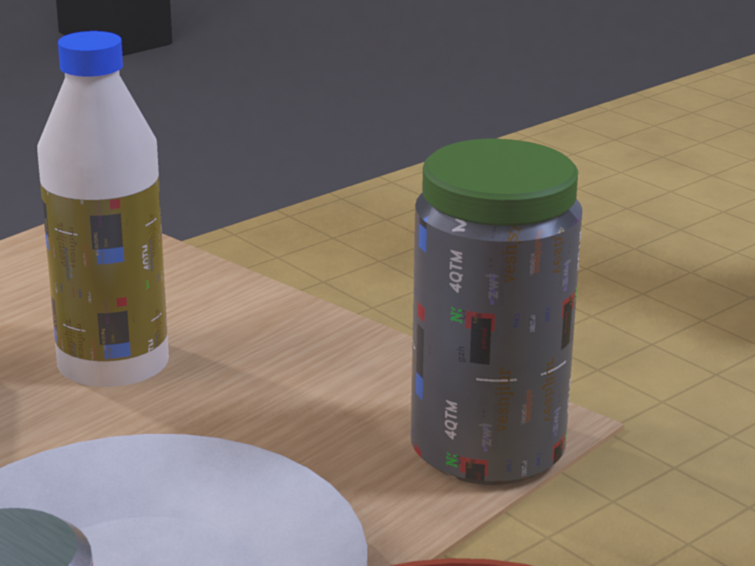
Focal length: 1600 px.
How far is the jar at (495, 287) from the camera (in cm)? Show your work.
Actual size ~ 15.9 cm
Edge pixels: (488, 484), (501, 139)
Apparent size = sqrt((501 - 488)**2 + (484 - 139)**2) = 345 px
Distance from the camera = focal length * actual size / apparent size = 1600 * 15.9 / 345 = 73.7 cm
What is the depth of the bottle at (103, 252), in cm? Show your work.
Actual size ~ 18.1 cm
Edge pixels: (90, 32), (112, 386)
Apparent size = sqrt((112 - 90)**2 + (386 - 32)**2) = 355 px
Distance from the camera = focal length * actual size / apparent size = 1600 * 18.1 / 355 = 81.6 cm
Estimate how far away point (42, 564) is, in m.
0.465
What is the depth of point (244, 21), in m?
3.428
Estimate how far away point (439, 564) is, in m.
0.585
